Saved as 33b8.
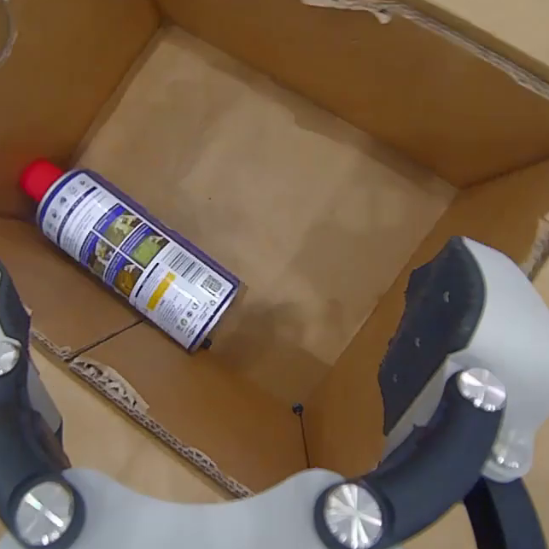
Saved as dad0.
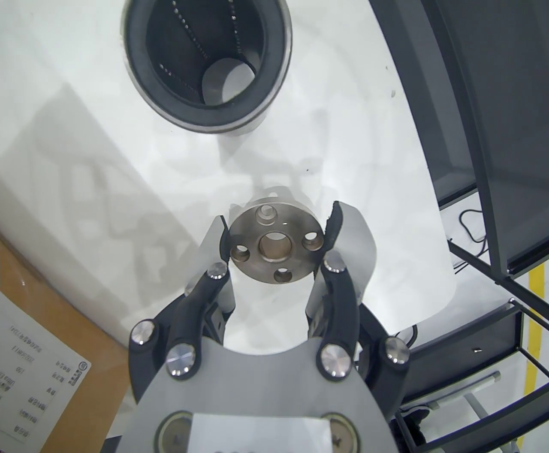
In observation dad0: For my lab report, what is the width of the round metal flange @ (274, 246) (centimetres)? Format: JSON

{"answer_cm": 5.1}

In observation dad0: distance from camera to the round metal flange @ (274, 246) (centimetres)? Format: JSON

{"answer_cm": 12.0}

